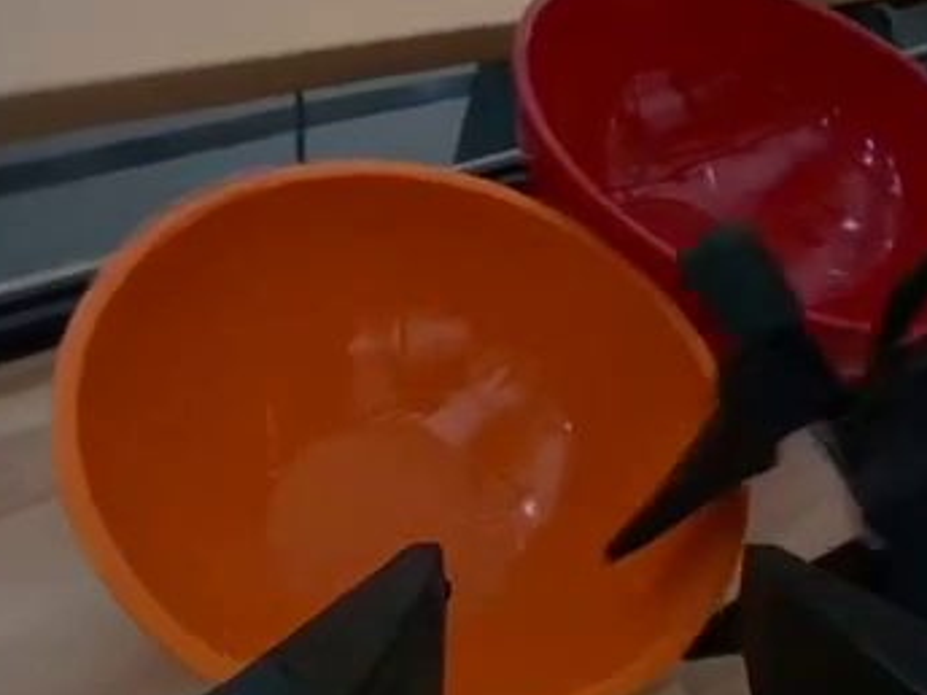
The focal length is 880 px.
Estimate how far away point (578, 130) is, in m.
0.43
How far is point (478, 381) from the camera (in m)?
0.36
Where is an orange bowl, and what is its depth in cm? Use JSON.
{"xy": [378, 367], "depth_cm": 35.4}
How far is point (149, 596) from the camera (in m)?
0.22
